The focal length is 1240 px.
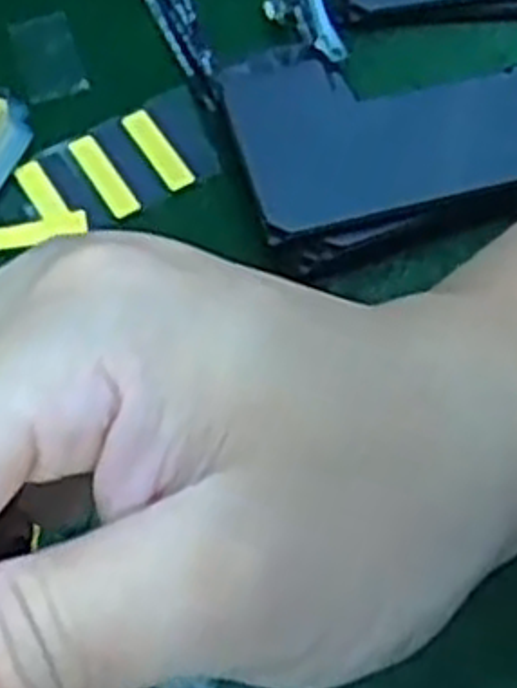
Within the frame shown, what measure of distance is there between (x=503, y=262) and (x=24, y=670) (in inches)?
4.17

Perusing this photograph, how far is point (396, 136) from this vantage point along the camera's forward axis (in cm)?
31.6

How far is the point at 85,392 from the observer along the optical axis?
15.7cm

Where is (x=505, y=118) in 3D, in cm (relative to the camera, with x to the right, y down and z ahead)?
(6.5, -6.0, 32.5)

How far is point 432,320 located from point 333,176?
12.2cm

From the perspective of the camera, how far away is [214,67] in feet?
1.10

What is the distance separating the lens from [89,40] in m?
0.36

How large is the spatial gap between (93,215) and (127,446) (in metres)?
0.17

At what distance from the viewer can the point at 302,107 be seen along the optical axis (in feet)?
1.06

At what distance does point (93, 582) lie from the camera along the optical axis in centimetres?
15.8

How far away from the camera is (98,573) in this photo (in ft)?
0.52

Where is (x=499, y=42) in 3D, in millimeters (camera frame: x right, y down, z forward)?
(71, -89, 359)

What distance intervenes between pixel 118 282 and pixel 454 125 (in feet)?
0.59

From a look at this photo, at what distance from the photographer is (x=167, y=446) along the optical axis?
161 mm

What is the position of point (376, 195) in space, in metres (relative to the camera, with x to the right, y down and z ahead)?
(0.029, -0.037, 0.304)

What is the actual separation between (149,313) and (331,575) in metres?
0.04

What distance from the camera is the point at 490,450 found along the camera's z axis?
0.580 feet
